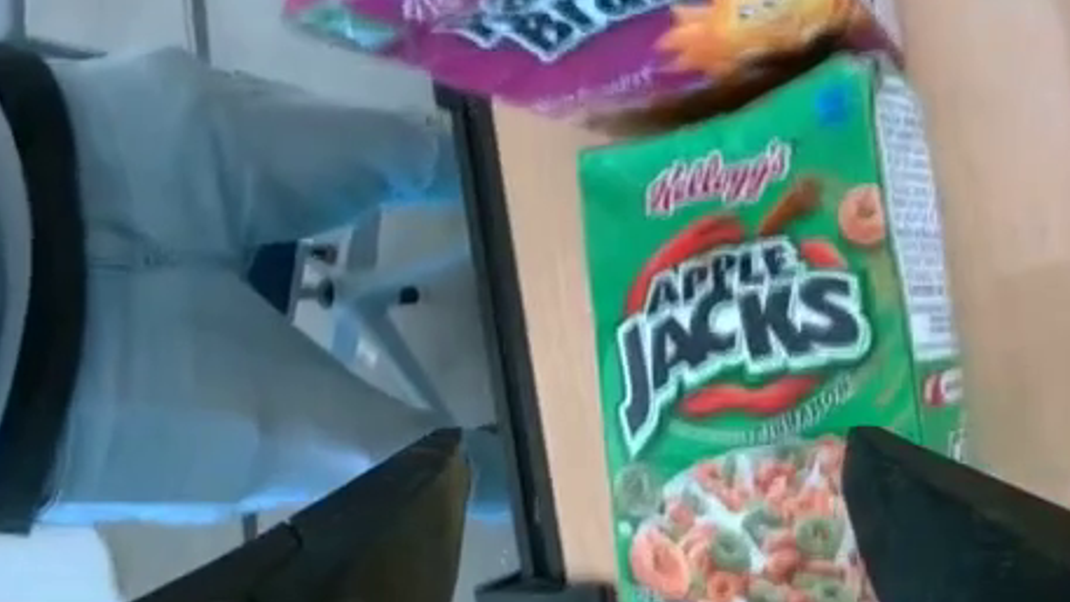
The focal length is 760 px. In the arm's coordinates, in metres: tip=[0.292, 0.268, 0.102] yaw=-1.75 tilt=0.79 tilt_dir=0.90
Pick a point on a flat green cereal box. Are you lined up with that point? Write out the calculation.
Flat green cereal box: at (778, 380)
Going straight down, the gripper lands at: (803, 417)
Offset right in the image ≈ -0.005 m
Offset up in the image ≈ 0.007 m
Image right, in the arm's axes = (cos(yaw), sin(yaw)) = (cos(-1.75), sin(-1.75)) = (-0.178, -0.984)
Image up, in the arm's axes = (-sin(yaw), cos(yaw)) = (0.984, -0.178)
Move = offset right × image right + offset up × image up = -0.005 × (-0.178, -0.984) + 0.007 × (0.984, -0.178) = (0.008, 0.004) m
Target = tip + move = (0.292, 0.268) + (0.008, 0.004) = (0.300, 0.272) m
Length of the move = √(0.008² + 0.004²) = 0.009 m
Lined up (within 0.02 m)? 0.009 < 0.02, so yes
